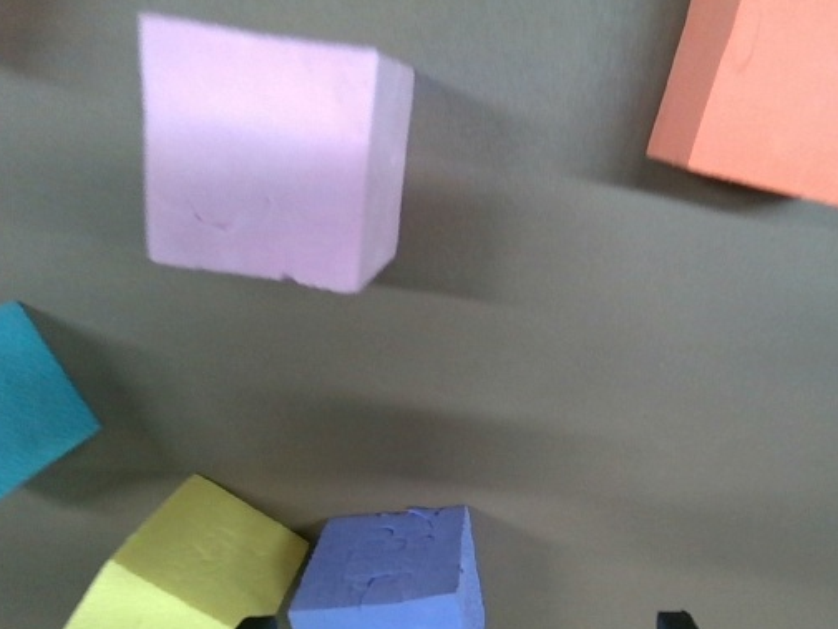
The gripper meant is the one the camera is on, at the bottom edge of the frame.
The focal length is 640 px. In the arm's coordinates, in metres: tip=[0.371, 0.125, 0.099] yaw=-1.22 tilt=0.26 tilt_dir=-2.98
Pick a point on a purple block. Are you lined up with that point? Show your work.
Purple block: at (389, 613)
Going straight down, the gripper lands at: (494, 439)
Offset right in the picture ~ -0.035 m
Offset up in the picture ~ -0.039 m
Picture right, in the arm's axes = (cos(yaw), sin(yaw)) = (cos(-1.22), sin(-1.22)) = (0.344, -0.939)
Picture up, in the arm's axes = (-sin(yaw), cos(yaw)) = (0.939, 0.344)
Move = offset right * picture right + offset up * picture up = -0.035 * (0.344, -0.939) + (-0.039) * (0.939, 0.344) = (-0.049, 0.019) m
Target = tip + move = (0.371, 0.125) + (-0.049, 0.019) = (0.322, 0.144) m
Distance to move = sqrt((-0.049)**2 + 0.019**2) = 0.053 m
Lined up (within 0.02 m)? 0.053 >= 0.02, so no
